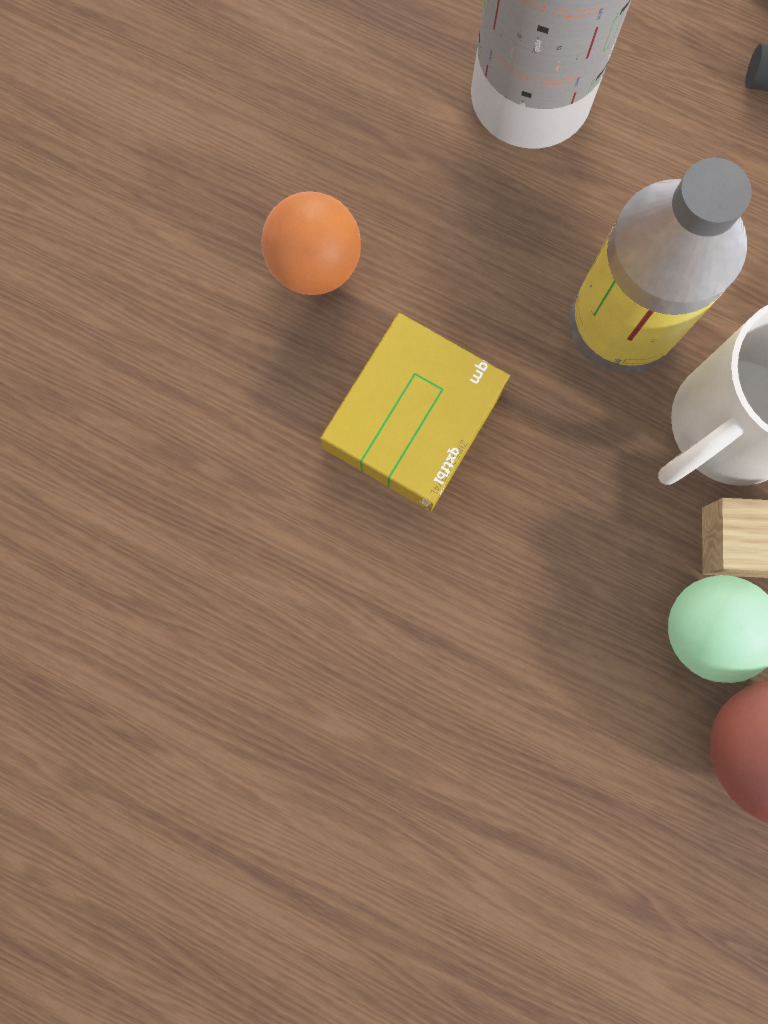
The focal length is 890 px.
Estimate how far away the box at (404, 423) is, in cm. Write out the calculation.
Real span ≈ 8.8 cm
Edge pixels: (373, 477), (453, 343)
Span in pixels = √((453 - 373)² + (477 - 343)²) = 156 px
Distance = focal length · real span / span in pixels = 890 · 8.8 / 156 = 50.2 cm
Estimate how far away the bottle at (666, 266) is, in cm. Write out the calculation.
Real span ≈ 6.2 cm
Edge pixels: (616, 220), (710, 306)
Span in pixels = √((710 - 616)² + (306 - 220)²) = 127 px
Distance = focal length · real span / span in pixels = 890 · 6.2 / 127 = 43.4 cm
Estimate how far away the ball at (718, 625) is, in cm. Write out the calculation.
Real span ≈ 5.5 cm
Edge pixels: (718, 575), (718, 681)
Span in pixels = 681 - 575 = 106 px
Distance = focal length · real span / span in pixels = 890 · 5.5 / 106 = 46.2 cm
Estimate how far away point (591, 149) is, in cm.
55.3
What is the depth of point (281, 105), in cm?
55.8
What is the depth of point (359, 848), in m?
0.485
